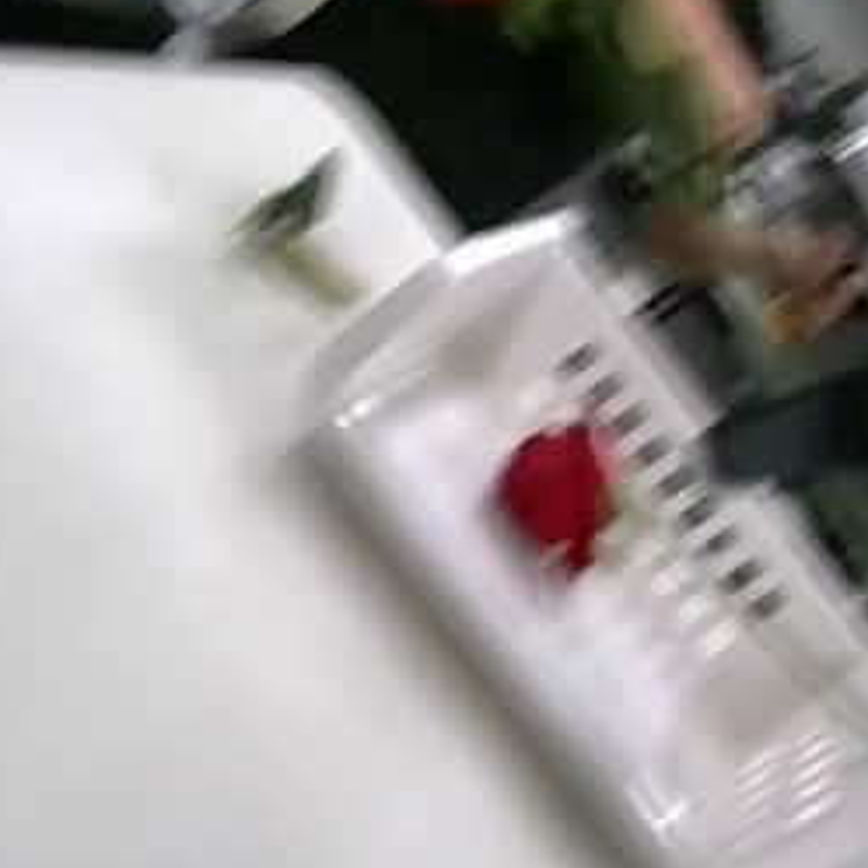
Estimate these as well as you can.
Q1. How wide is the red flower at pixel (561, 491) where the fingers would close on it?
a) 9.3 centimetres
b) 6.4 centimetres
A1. b)

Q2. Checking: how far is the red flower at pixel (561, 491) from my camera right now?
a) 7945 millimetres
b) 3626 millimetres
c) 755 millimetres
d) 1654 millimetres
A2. c)

